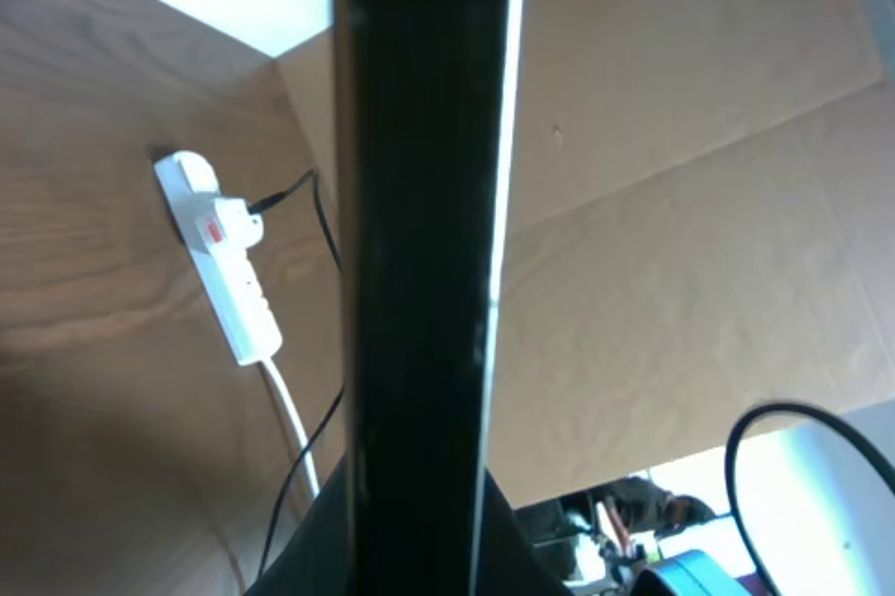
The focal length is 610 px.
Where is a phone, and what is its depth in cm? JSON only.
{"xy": [426, 246], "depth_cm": 4.9}
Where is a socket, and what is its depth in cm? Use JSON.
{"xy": [225, 260], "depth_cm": 55.3}
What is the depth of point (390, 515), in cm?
5.9
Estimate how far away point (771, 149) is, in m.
0.815
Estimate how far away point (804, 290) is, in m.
0.815
